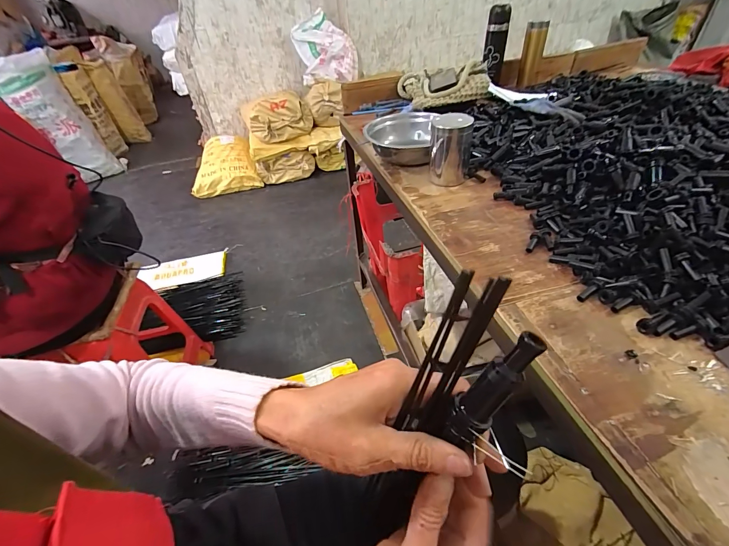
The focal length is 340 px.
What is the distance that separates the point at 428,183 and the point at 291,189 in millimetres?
1643

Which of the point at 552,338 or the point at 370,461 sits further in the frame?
the point at 552,338

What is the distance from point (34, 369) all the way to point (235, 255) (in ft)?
5.211

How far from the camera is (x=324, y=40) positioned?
2.136 meters

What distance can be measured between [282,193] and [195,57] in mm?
1024

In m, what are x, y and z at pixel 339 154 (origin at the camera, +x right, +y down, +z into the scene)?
(-0.166, -0.782, 2.245)

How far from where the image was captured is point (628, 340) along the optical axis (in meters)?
0.392

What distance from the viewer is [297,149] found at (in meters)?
2.172

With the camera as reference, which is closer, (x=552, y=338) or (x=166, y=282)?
(x=552, y=338)

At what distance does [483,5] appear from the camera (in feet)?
7.253

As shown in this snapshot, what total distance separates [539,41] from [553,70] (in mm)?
153

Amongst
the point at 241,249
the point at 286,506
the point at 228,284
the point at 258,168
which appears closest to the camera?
the point at 286,506

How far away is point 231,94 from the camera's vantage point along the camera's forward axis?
2292 mm

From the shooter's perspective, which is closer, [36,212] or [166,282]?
[36,212]

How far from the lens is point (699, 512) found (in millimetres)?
269

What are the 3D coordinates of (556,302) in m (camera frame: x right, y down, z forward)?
(0.249, 0.038, 0.442)

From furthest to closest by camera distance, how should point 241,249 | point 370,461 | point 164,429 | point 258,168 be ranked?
point 258,168 → point 241,249 → point 164,429 → point 370,461

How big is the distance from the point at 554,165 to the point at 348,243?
1216mm

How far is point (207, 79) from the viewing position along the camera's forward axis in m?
2.255

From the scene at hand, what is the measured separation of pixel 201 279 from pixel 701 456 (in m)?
1.699

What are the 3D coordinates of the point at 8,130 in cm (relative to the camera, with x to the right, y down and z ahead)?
(-68.1, -27.3, 64.4)

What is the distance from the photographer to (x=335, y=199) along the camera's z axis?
2023 mm

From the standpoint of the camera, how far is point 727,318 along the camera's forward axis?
1.260 ft
